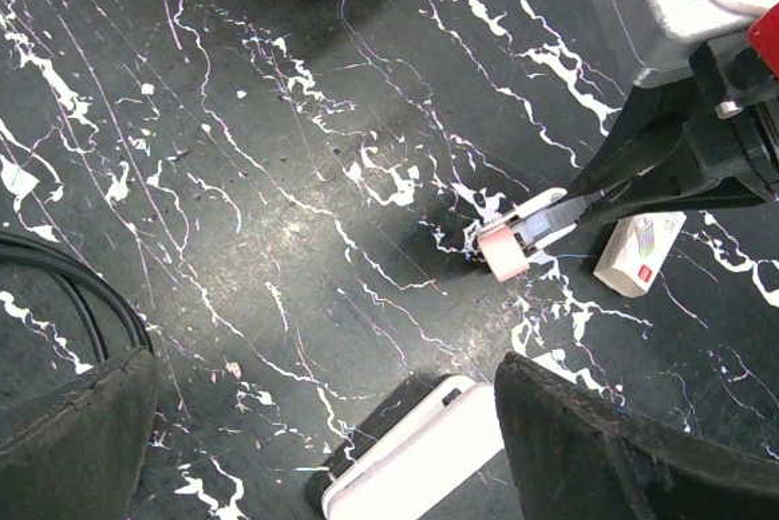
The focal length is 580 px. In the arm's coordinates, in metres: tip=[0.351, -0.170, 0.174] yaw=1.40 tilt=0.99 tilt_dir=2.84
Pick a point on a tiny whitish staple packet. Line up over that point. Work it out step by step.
Tiny whitish staple packet: at (645, 235)
Where the gripper would land: (270, 355)
Gap right in the picture ≈ 0.209 m
Gap up in the picture ≈ 0.067 m
Picture right, in the arm's axes = (cos(yaw), sin(yaw)) = (cos(1.40), sin(1.40)) = (0.170, 0.985)
Picture up, in the arm's axes = (-sin(yaw), cos(yaw)) = (-0.985, 0.170)
Move = gap right × picture right + gap up × picture up = 0.209 × (0.170, 0.985) + 0.067 × (-0.985, 0.170) = (-0.030, 0.217) m
Goal = tip + move = (0.351, -0.170) + (-0.030, 0.217) = (0.321, 0.047) m
Length of the move = √((-0.030)² + 0.217²) = 0.219 m
Already lined up (within 0.02 m)? 0.219 ≥ 0.02, so no
